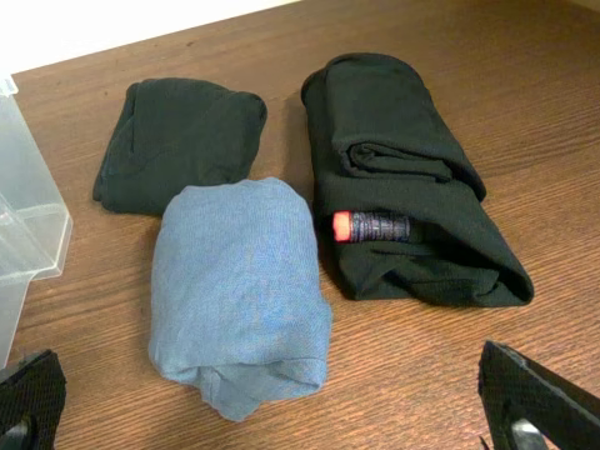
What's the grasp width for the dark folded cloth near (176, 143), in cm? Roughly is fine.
11 cm
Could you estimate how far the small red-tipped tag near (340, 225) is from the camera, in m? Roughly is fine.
0.25 m
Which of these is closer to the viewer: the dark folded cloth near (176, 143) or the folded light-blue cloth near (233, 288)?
The folded light-blue cloth
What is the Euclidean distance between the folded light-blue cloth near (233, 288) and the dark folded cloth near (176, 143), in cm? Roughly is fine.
15 cm
